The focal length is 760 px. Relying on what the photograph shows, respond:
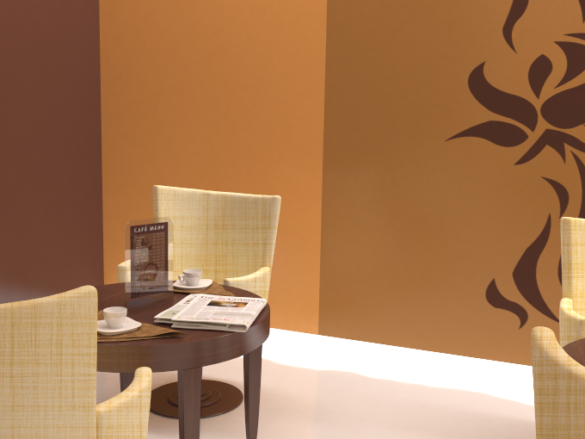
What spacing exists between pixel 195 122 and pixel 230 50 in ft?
1.61

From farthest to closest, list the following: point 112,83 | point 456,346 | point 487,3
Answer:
1. point 112,83
2. point 456,346
3. point 487,3

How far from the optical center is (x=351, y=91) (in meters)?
4.21

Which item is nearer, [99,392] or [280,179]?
[99,392]

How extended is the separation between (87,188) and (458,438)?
2.76 metres

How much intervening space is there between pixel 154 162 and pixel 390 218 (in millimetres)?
1552

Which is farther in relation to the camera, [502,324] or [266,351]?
[266,351]

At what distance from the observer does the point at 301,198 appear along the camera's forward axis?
14.5ft

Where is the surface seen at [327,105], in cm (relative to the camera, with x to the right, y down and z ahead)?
(20, -64, 428)

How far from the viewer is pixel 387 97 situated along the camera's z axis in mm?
4126

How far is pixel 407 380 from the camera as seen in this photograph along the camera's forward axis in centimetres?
407

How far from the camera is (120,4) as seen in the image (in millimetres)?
4743

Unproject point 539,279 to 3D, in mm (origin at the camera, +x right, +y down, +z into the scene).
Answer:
(1298, 315, 3924)

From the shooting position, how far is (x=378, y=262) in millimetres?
4281

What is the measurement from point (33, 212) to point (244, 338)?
222cm

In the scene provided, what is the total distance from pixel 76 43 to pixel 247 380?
253 centimetres

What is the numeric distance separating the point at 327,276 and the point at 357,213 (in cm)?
42

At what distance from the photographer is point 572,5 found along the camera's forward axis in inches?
144

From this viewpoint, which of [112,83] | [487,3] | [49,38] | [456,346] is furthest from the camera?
[112,83]

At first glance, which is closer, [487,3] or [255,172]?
[487,3]

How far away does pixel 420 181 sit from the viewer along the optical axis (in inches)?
162

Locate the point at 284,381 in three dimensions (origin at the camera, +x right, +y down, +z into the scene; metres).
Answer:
(-0.04, 0.85, 4.04)

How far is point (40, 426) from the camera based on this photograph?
192cm
